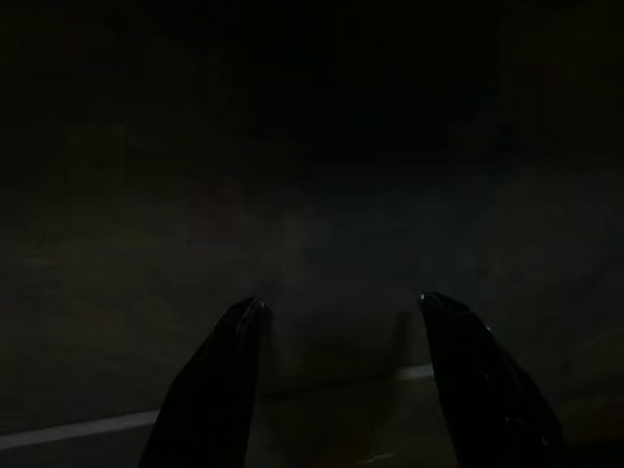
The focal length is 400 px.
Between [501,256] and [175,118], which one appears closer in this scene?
[175,118]

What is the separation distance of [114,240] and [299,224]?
0.160ft

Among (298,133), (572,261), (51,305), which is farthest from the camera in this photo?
(572,261)

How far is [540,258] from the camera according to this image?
0.465 feet

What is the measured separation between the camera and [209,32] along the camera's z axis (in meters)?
0.073

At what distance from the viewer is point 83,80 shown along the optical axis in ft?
0.246

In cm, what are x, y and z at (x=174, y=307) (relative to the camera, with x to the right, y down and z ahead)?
(-4.7, 2.4, 12.4)

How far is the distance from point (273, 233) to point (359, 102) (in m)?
0.043

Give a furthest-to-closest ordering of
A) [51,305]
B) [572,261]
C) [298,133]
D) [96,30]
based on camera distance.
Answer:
[572,261] > [51,305] > [298,133] > [96,30]

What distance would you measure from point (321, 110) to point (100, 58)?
44 millimetres

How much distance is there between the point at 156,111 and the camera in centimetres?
8.2

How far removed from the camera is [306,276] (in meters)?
0.124

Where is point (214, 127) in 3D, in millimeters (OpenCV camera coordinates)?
(-23, -23, 86)

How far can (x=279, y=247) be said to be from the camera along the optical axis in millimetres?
114

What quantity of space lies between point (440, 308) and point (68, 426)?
15.5 cm

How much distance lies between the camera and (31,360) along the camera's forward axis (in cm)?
12.8

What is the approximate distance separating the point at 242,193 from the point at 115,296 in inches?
2.09

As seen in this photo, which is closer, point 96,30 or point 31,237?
point 96,30

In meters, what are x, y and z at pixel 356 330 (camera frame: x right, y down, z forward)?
(0.013, 0.036, 0.145)

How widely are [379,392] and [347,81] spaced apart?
5.51 inches

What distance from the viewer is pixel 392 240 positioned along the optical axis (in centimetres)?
12.0

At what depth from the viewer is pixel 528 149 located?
0.106 m

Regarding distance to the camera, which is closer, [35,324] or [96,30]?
[96,30]
